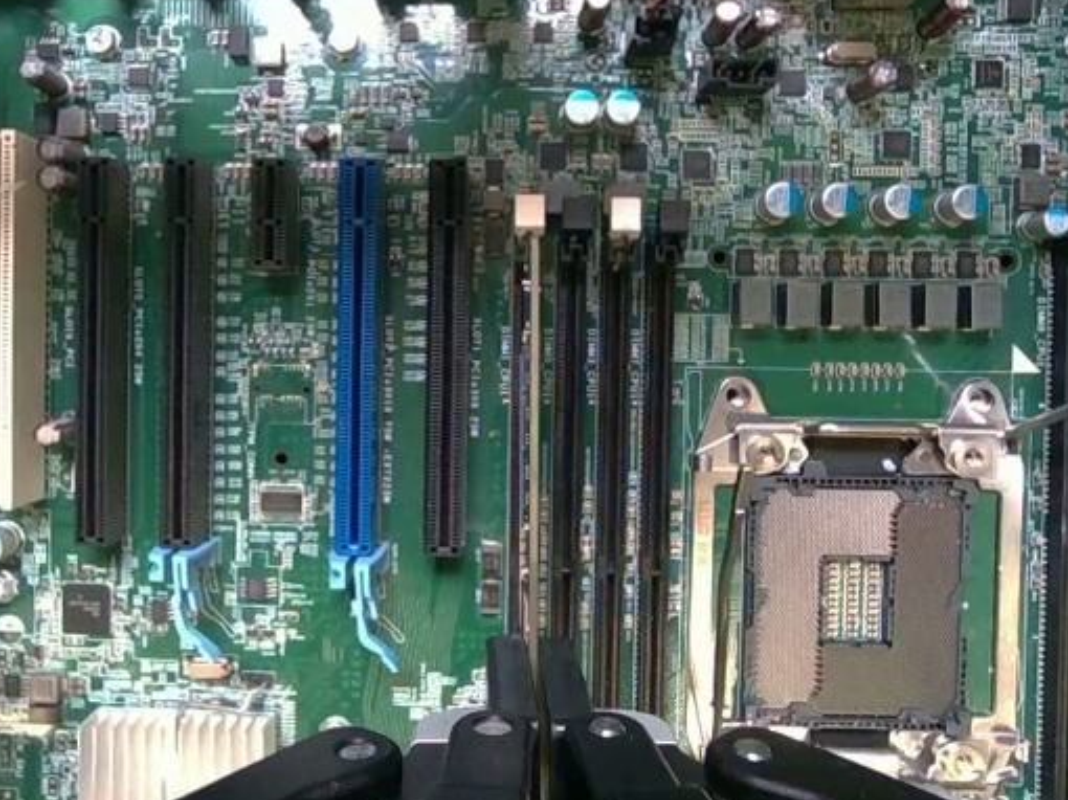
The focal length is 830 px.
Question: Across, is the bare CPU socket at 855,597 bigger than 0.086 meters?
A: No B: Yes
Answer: A

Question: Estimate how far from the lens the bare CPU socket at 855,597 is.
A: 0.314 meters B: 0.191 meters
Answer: B

